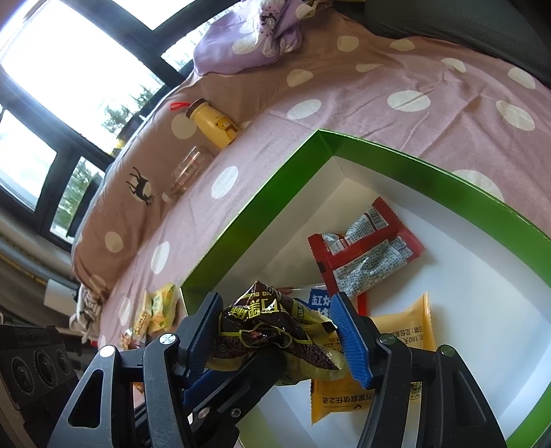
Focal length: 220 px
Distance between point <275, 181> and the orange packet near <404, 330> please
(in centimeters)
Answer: Approx. 15.3 cm.
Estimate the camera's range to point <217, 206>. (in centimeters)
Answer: Approx. 36.0 cm.
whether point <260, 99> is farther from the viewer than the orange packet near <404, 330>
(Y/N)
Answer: Y.
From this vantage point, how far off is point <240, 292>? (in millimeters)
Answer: Approx. 233 mm.
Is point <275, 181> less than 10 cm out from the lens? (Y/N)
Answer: N.
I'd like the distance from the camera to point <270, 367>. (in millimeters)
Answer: Approx. 90 mm.
